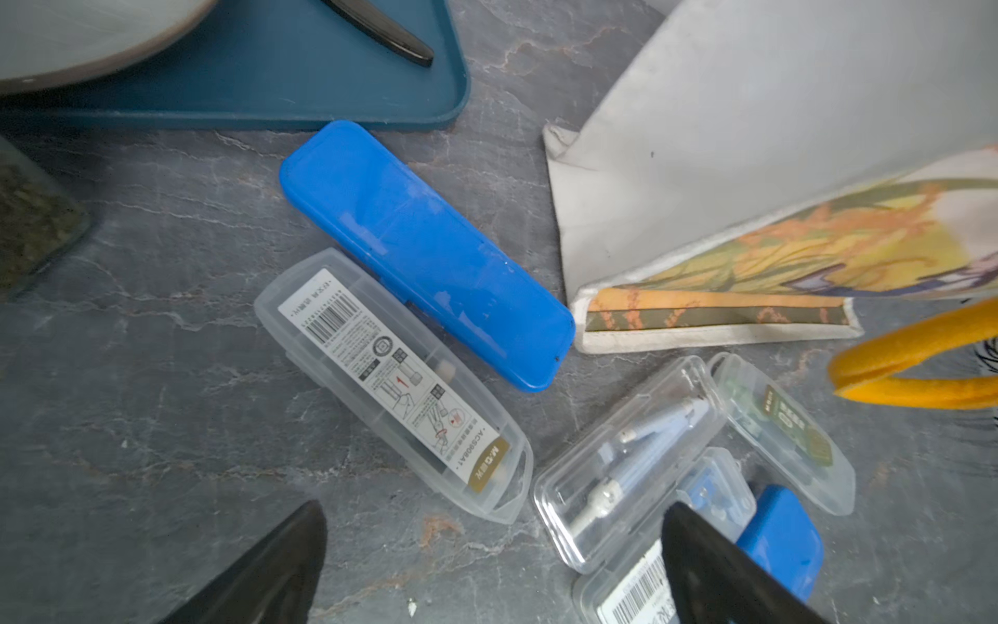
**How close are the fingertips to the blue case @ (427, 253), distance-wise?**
~11.4 cm

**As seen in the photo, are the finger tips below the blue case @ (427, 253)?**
yes

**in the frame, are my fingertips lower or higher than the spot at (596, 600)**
higher

